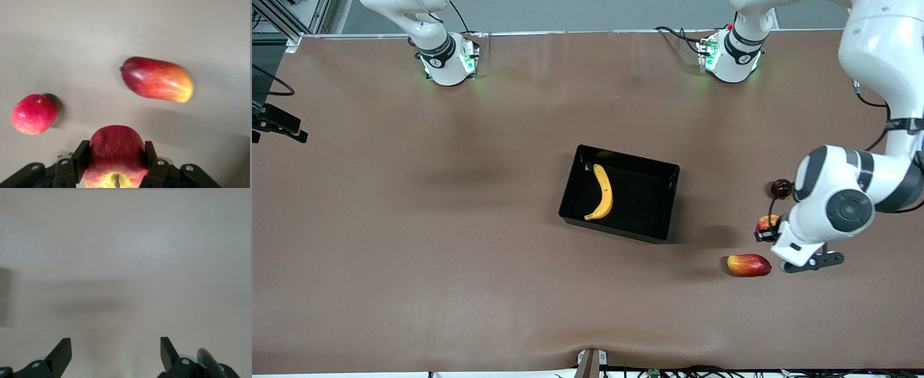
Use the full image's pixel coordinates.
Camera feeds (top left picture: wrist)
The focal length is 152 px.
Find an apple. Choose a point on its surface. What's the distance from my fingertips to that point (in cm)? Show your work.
Where the fingertips would meet: pixel (116, 153), depth ≈ 16.4 cm
Apple: pixel (115, 150), depth ≈ 13.6 cm
Forward = object depth - fingertip depth = 13.6 - 16.4 = -2.8 cm
Right of the fingertips ≈ 0.1 cm
Down from the fingertips ≈ -1.3 cm
Distance = √(forward² + right² + down²) = √((-2.8)² + 0.1² + (-1.3)²) = 3.1 cm
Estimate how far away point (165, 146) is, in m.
0.31
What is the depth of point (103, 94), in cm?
30.4
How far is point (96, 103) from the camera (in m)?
0.31
